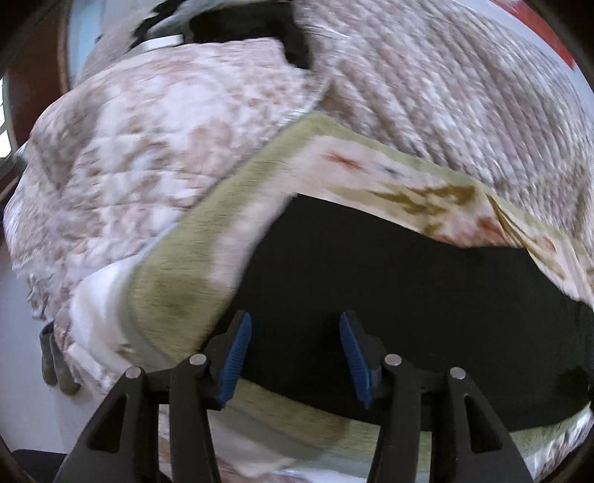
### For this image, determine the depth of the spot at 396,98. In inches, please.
Maybe 13.7 inches.

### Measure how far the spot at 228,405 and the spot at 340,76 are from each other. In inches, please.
Estimated: 20.6 inches.

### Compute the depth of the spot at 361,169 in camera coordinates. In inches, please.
Estimated at 11.2 inches.

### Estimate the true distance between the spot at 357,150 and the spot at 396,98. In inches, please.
Just about 7.1 inches.

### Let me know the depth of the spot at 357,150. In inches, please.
It's about 13.2 inches away.

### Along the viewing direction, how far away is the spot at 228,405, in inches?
It's roughly 3.9 inches from the lens.

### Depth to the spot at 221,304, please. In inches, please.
The camera is 5.4 inches from the spot at 221,304.

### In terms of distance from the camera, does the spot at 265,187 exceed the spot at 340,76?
no

